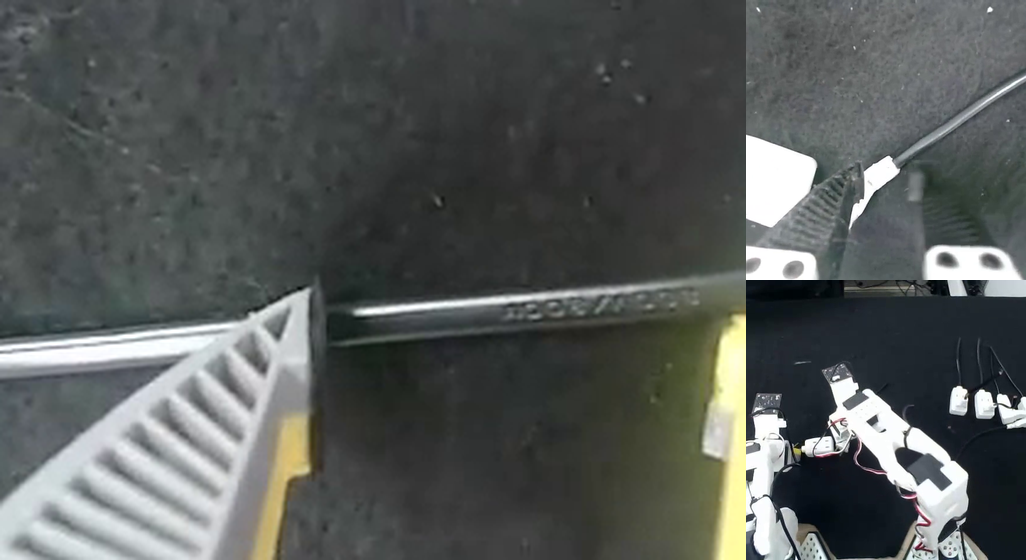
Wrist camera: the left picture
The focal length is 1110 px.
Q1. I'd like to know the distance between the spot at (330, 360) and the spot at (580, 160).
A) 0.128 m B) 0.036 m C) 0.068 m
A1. B

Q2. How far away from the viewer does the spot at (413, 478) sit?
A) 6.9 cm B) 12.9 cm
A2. B

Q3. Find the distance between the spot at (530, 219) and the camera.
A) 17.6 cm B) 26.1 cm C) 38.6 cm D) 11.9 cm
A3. D

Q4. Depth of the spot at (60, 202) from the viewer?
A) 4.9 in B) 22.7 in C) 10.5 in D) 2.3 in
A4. A

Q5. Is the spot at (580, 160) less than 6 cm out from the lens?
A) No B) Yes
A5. A

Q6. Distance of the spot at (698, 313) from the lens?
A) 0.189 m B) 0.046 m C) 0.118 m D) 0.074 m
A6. C

